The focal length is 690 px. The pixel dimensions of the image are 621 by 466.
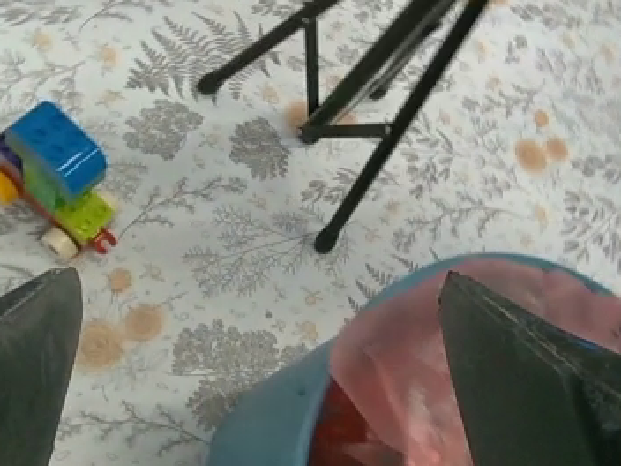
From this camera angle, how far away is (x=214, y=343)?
0.563m

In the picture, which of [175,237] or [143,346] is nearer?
[143,346]

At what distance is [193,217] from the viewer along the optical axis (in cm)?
58.9

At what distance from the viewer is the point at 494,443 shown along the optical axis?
0.383 ft

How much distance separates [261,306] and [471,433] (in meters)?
0.465

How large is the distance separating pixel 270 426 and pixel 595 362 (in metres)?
0.262

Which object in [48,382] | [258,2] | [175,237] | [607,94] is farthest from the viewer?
[607,94]

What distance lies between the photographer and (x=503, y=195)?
729mm

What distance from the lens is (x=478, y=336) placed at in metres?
0.125

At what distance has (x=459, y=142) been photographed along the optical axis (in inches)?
28.73

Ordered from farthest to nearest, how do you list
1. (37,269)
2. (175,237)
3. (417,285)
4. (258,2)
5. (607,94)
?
1. (607,94)
2. (258,2)
3. (175,237)
4. (37,269)
5. (417,285)

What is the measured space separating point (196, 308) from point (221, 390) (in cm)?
6.9

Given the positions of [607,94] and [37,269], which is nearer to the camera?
[37,269]

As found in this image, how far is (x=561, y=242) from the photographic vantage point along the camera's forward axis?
73.8 centimetres

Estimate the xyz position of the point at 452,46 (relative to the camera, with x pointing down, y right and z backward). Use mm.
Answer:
(-118, 90, -440)

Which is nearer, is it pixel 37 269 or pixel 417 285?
pixel 417 285

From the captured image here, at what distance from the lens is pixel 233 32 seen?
666 millimetres

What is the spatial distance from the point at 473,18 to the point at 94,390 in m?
0.373

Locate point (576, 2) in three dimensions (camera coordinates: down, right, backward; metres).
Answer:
(-0.291, 0.334, -0.879)

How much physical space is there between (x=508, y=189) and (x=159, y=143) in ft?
1.201

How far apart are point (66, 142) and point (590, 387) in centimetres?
40.7

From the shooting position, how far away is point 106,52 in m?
0.607

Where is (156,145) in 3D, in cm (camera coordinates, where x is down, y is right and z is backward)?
(-7.7, -13.5, -59.7)
